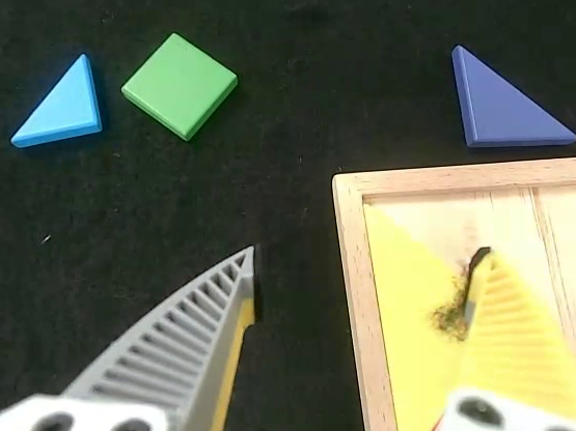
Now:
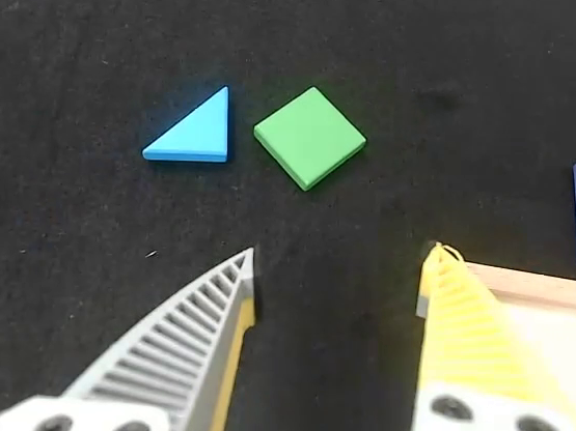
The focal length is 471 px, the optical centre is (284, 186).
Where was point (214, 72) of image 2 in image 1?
[70, 40]
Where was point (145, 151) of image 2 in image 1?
[14, 140]
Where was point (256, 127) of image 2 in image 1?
[124, 89]
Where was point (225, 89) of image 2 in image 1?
[83, 56]
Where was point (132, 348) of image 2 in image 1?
on the gripper
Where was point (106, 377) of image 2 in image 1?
on the gripper
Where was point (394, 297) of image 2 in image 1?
[294, 222]
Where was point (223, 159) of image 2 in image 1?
[97, 128]
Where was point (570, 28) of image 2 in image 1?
out of view
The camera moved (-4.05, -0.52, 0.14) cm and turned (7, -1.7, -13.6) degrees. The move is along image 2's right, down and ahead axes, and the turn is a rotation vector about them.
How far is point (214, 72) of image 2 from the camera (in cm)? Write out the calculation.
Match in image 1: (70, 40)
Lens distortion: small
Corrected for the turn = (70, 40) rotated by (-7, 1.7, 13.6) degrees = (125, 60)
Shift in x = 125 - 214 = -89 px
Pixels from centre = 125 - 284 = -159 px
Depth = (focal length * move right - pixels from centre * move ahead) / shift = (471 * (-4.05) - (-159) * 0.14) / (-89) = (-1907.55 - (-22.26)) / (-89) = -1885.29 / (-89) = 21.2 cm
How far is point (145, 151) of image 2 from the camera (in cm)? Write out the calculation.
Match in image 1: (14, 140)
Lens distortion: small
Corrected for the turn = (14, 140) rotated by (-7, 1.7, 13.6) degrees = (46, 139)
Shift in x = 46 - 145 = -99 px
Pixels from centre = 46 - 284 = -238 px
Depth = (focal length * move right - pixels from centre * move ahead) / shift = (471 * (-4.05) - (-238) * 0.14) / (-99) = (-1907.55 - (-33.32)) / (-99) = -1874.23 / (-99) = 18.9 cm
